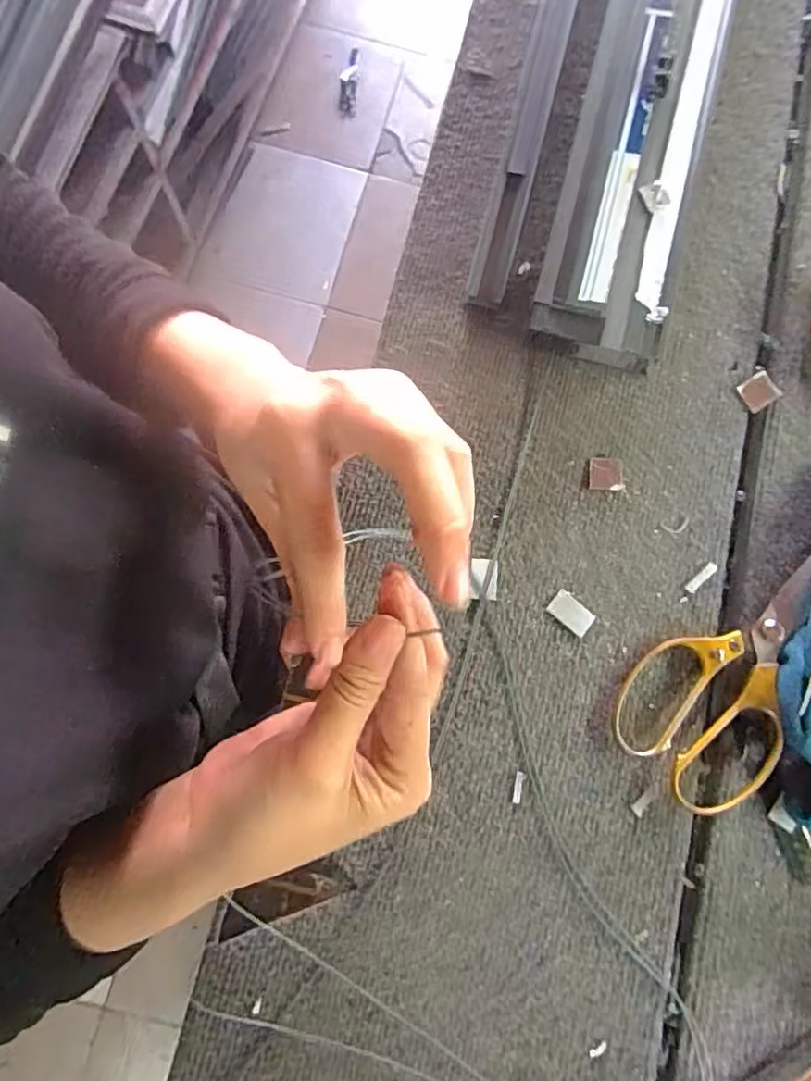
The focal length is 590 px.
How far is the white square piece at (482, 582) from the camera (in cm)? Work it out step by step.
Opposite edges: (481, 557), (479, 599)
Physical size ≈ 2.6 cm
Size in the image = √((481 - 479)² + (599 - 557)²) = 42 px
Depth = focal length · physical size / size in the image = 590 · 2.6 / 42 = 36.5 cm
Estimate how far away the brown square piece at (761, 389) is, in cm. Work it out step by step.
Opposite edges: (742, 404), (773, 381)
Physical size ≈ 2.6 cm
Size in the image = √((773 - 742)² + (404 - 381)²) = 39 px
Depth = focal length · physical size / size in the image = 590 · 2.6 / 39 = 39.3 cm
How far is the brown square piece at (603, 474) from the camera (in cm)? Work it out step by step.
Opposite edges: (586, 474), (623, 474)
Physical size ≈ 2.4 cm
Size in the image = 623 - 586 = 37 px
Depth = focal length · physical size / size in the image = 590 · 2.4 / 37 = 38.3 cm
